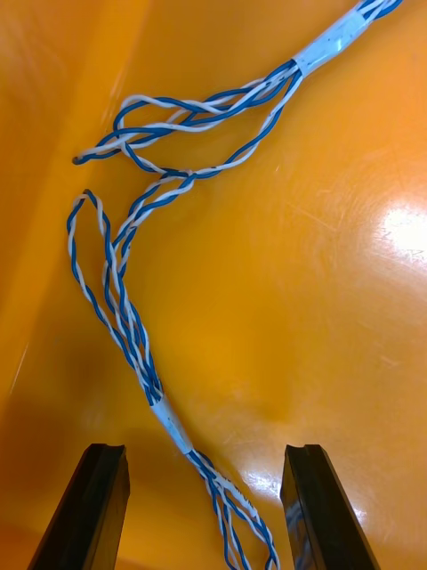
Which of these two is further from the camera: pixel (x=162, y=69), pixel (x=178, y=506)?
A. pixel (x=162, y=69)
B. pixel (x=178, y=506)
B
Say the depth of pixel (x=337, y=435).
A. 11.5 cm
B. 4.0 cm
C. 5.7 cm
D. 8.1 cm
A
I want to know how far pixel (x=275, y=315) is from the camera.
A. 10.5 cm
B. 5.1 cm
A
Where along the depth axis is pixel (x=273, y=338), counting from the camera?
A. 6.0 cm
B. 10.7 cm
B
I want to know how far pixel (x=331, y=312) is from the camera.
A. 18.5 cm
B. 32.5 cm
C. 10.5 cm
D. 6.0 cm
C
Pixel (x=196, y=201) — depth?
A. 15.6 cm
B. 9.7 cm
B
